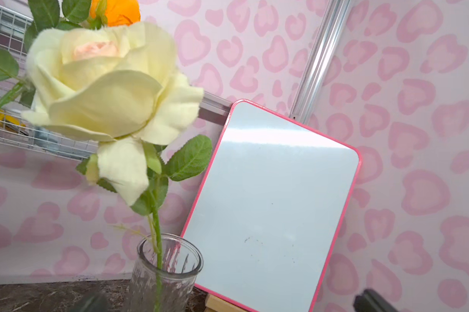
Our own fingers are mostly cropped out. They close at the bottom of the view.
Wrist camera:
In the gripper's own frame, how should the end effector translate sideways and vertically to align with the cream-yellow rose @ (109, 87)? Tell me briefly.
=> Move the gripper 2.7in to the left and 2.2in up.
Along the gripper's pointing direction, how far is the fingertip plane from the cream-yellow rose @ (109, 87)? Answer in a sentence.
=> The approach-axis offset between the TCP and the cream-yellow rose @ (109, 87) is 3.3in.
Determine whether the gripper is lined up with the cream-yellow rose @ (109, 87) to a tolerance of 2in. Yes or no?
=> No.
